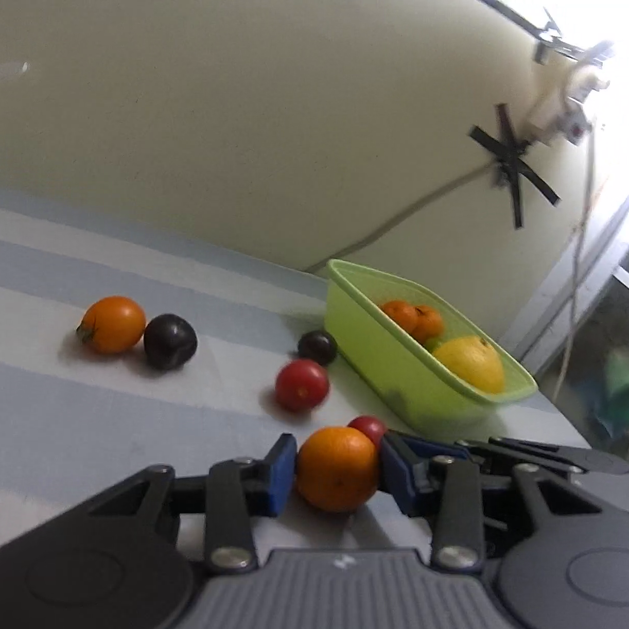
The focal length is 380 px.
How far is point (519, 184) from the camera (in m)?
0.47
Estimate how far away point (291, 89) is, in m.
0.30
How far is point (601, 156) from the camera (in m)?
0.49
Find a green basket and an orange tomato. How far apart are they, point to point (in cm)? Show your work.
Green basket: pixel (418, 389), depth ≈ 23.9 cm
Orange tomato: pixel (112, 324), depth ≈ 15.6 cm
Offset in the image plane ≈ 15.9 cm
Depth offset = 23.9 - 15.6 = 8.3 cm
Distance = √(offset in the image plane² + depth offset²) = √(15.9² + 8.3²) = 17.9 cm
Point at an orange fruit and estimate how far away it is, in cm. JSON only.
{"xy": [338, 461], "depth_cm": 13.4}
